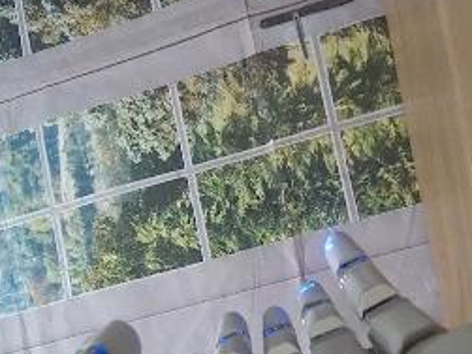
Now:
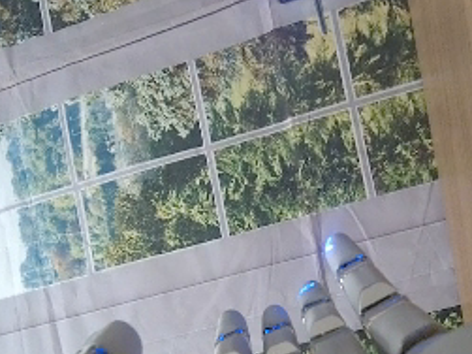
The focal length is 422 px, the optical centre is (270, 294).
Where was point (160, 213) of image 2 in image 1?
[140, 236]
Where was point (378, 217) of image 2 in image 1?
[363, 240]
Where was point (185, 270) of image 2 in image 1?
[165, 294]
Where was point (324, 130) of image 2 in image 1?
[306, 154]
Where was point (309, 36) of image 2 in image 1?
[290, 61]
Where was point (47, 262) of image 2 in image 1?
[23, 287]
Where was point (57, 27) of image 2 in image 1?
[36, 49]
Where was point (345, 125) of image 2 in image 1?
[327, 148]
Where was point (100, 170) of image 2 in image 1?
[78, 192]
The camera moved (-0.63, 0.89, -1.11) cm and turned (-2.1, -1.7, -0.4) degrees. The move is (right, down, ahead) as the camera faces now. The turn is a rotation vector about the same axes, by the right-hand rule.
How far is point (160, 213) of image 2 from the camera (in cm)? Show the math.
In image 1: (140, 236)
Lens distortion: small, but non-square pixels can throw off triangulation
Depth ≈ 58.2 cm
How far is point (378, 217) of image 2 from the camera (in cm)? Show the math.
In image 1: (363, 240)
Lens distortion: small, but non-square pixels can throw off triangulation
Depth ≈ 54.7 cm
